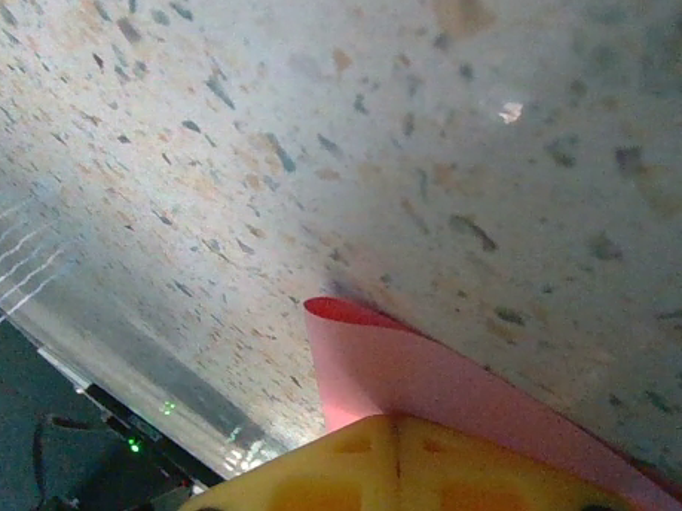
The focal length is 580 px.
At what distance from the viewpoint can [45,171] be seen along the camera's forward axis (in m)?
0.124

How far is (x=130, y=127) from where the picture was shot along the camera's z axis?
3.12 inches

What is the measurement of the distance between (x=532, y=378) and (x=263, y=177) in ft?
0.119

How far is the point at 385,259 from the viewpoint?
2.42 inches

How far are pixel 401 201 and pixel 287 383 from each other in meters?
0.081

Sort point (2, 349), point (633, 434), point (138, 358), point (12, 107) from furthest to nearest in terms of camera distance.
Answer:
point (2, 349) → point (138, 358) → point (12, 107) → point (633, 434)

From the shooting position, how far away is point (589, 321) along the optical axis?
0.047m

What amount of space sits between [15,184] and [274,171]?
116 mm

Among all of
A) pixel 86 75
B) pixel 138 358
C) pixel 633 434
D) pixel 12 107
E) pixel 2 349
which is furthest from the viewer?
pixel 2 349

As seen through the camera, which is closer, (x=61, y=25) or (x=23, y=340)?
(x=61, y=25)

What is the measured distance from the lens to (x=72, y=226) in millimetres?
145

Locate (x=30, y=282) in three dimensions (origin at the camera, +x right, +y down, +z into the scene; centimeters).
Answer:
(-14.6, 1.3, 28.8)

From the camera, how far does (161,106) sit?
0.227 ft

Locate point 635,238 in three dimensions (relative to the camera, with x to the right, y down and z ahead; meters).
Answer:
(0.020, -0.001, 0.038)

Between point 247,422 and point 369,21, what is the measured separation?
16.7 centimetres

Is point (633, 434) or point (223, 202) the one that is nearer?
point (633, 434)

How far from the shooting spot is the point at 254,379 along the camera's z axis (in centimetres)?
14.0

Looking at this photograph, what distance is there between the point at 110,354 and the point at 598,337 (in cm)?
28.0

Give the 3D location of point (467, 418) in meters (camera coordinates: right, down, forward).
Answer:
(0.017, 0.021, 0.076)

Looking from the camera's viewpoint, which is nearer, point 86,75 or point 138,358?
point 86,75

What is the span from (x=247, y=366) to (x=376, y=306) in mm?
70

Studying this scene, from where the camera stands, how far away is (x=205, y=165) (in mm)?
73

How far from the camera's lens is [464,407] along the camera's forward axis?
0.075 meters
